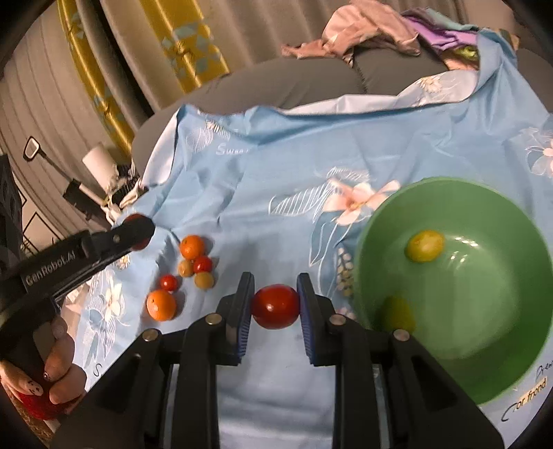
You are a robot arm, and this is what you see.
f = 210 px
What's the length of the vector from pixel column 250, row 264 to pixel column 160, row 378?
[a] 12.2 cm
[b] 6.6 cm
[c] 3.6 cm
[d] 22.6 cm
d
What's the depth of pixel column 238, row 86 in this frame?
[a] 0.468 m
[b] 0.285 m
a
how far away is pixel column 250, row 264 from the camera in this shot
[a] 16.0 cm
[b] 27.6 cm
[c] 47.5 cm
b
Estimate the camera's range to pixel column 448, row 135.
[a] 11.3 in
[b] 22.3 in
a
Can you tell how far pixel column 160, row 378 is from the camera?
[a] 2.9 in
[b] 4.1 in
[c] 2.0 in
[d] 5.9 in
c
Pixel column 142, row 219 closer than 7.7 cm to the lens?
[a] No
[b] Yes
a
